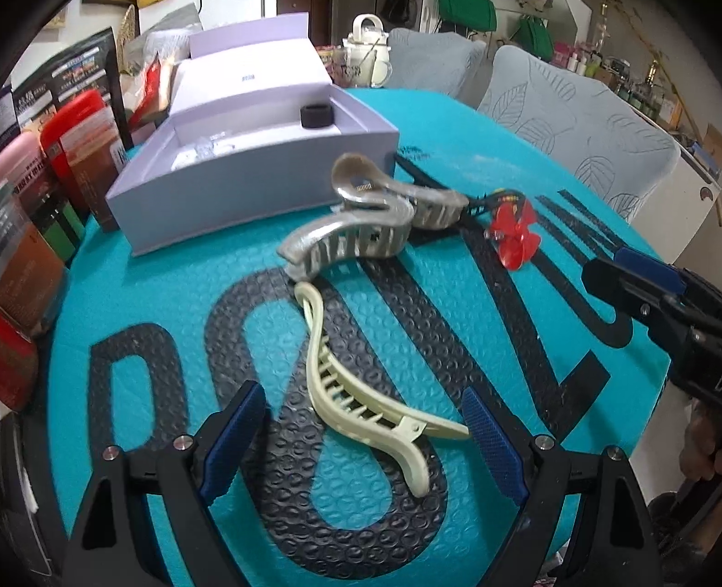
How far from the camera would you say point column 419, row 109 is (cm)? 38.3 cm
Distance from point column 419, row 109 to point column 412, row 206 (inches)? 13.6 in
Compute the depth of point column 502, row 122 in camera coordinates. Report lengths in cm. 46.6 cm
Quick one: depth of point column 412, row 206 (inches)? 6.1 in
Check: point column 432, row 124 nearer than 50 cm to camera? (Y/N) Y
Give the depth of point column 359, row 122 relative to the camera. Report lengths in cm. 24.6 cm
